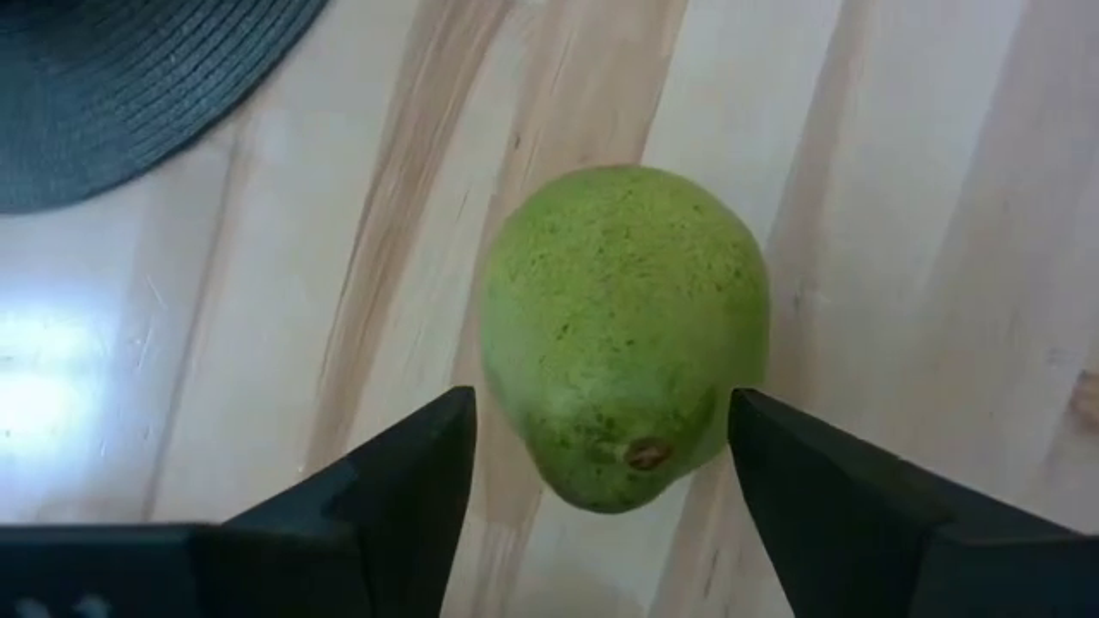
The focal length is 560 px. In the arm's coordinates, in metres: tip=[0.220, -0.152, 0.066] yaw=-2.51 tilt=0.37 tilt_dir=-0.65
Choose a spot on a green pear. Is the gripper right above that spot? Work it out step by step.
Green pear: pixel (624, 335)
Spot straight below the gripper: (605, 411)
Gap right in the picture: about 0.003 m
Gap up in the picture: about 0.015 m
Picture right, in the arm's axes = (cos(yaw), sin(yaw)) = (cos(-2.51), sin(-2.51)) = (-0.807, -0.590)
Picture up, in the arm's axes = (-sin(yaw), cos(yaw)) = (0.590, -0.807)
Move = gap right * picture right + gap up * picture up = 0.003 * (-0.807, -0.590) + 0.015 * (0.590, -0.807) = (0.006, -0.014) m
Goal = tip + move = (0.220, -0.152) + (0.006, -0.014) = (0.226, -0.166) m
Length of the move = sqrt(0.006^2 + (-0.014)^2) = 0.015 m
Lined up (within 0.02 m)? 0.015 < 0.02, so yes
